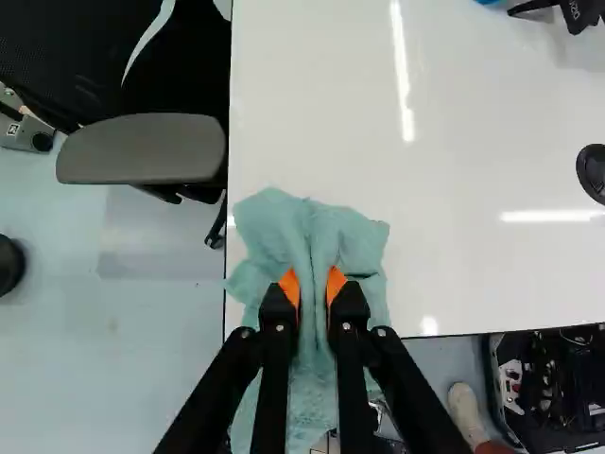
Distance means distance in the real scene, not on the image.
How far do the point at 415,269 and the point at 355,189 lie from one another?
119 mm

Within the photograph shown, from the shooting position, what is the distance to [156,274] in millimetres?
1035

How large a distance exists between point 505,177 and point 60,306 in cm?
161.7

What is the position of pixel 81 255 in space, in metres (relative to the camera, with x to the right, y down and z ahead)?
(-1.076, 0.093, 1.044)

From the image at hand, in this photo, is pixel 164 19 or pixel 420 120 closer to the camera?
pixel 420 120

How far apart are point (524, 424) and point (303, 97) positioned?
4.245ft

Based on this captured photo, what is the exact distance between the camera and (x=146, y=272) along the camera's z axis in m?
1.036

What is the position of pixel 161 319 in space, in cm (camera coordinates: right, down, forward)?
(-66.7, 37.1, 100.3)

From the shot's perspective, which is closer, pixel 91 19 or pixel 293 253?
pixel 293 253

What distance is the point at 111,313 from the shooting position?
1.004 meters

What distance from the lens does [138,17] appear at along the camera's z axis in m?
0.504

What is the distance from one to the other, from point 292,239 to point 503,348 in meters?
1.136

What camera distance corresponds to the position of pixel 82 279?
3.364 feet

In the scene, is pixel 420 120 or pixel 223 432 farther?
pixel 420 120

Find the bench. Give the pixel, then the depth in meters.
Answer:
(454, 246), 0.270 meters

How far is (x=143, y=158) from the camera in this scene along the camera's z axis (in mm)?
282

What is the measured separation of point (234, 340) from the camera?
11.9 centimetres

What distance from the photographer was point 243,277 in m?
0.181
